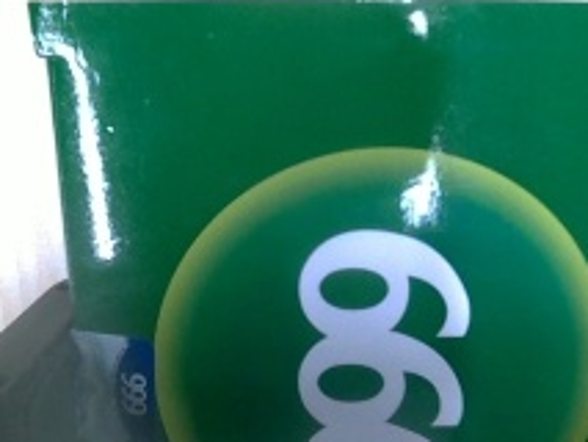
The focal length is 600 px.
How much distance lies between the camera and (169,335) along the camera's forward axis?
75 millimetres

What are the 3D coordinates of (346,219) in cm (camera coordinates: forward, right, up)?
(7.1, 0.6, 0.0)

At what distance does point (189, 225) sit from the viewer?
7.3cm

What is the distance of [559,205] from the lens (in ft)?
0.231

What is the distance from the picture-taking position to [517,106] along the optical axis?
2.70 inches

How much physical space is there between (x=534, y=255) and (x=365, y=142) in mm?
24

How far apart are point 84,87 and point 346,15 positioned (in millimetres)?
31

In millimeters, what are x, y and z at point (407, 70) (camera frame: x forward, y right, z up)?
(68, 13, 17)

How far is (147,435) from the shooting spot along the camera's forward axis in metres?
0.078

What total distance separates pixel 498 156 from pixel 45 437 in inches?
2.49

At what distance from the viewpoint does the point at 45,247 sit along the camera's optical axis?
18.1cm

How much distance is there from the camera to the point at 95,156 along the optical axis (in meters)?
0.073

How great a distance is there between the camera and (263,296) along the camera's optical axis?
0.239 ft
